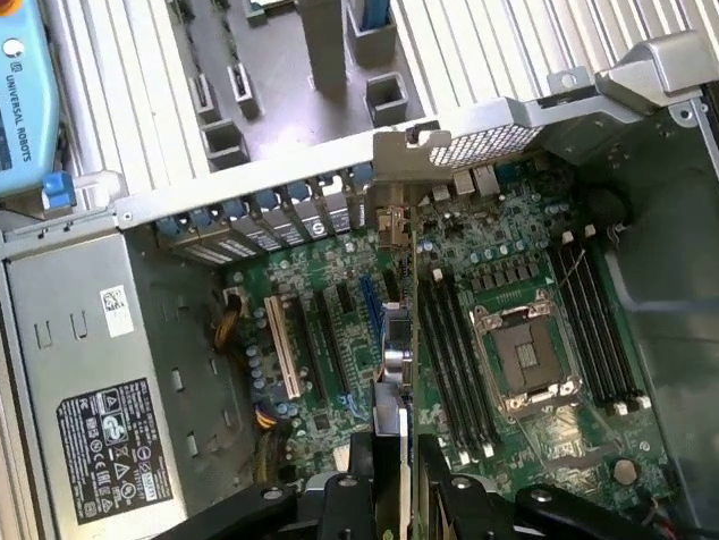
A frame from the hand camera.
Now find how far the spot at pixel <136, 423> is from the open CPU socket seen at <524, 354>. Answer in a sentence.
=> The open CPU socket seen at <524, 354> and the spot at pixel <136, 423> sit about 297 mm from each other.
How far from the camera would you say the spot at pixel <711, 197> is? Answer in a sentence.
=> The scene depth at the spot at pixel <711, 197> is 252 mm.
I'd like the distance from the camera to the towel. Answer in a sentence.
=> I'd need a view that shows the towel, and this one doesn't.
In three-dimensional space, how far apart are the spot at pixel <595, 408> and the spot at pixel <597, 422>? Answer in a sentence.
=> The spot at pixel <595, 408> and the spot at pixel <597, 422> sit about 11 mm from each other.
